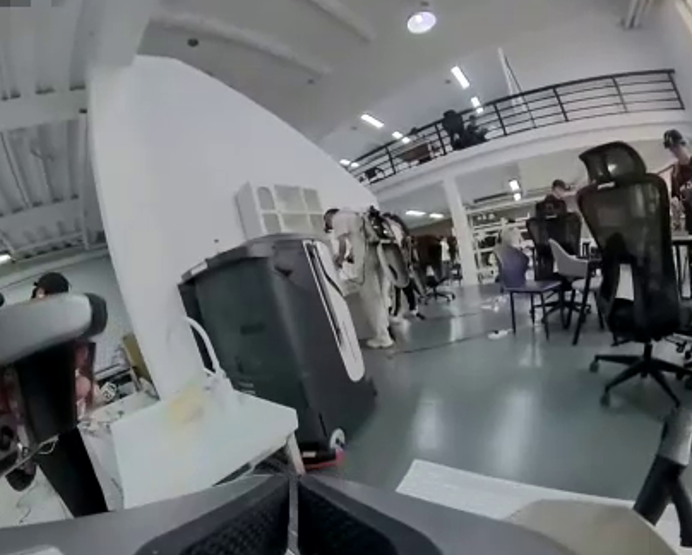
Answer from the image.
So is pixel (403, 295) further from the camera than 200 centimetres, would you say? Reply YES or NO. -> YES.
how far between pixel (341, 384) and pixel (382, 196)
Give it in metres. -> Going straight from pixel (341, 384) to pixel (382, 196) covers 6.165 metres.
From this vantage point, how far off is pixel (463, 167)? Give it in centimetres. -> The distance from the camera to pixel (463, 167) is 551.4 centimetres.
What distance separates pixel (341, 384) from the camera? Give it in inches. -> Pixel (341, 384) lies at roughly 47.7 inches from the camera.
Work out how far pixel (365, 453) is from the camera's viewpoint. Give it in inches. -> From the viewpoint of this photo, pixel (365, 453) is 41.5 inches away.
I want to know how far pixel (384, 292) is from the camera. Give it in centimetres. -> Pixel (384, 292) lies at roughly 266.1 centimetres from the camera.
